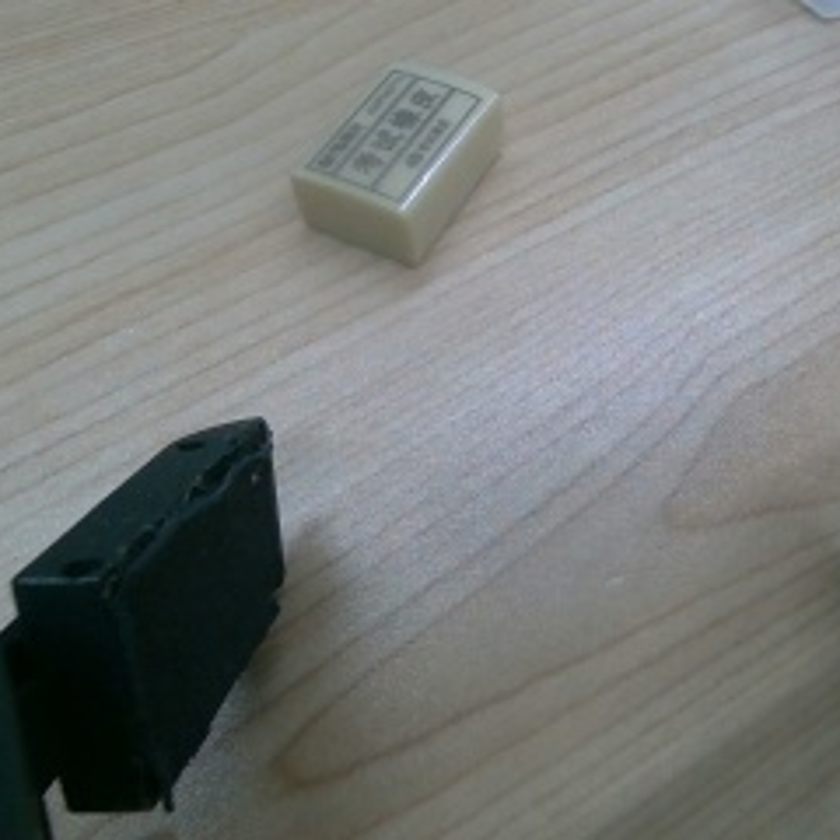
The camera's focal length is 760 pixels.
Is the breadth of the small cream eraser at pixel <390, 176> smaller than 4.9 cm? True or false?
True.
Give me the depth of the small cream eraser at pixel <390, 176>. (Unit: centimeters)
11.9 cm.
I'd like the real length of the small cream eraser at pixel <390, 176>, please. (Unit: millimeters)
34 mm.
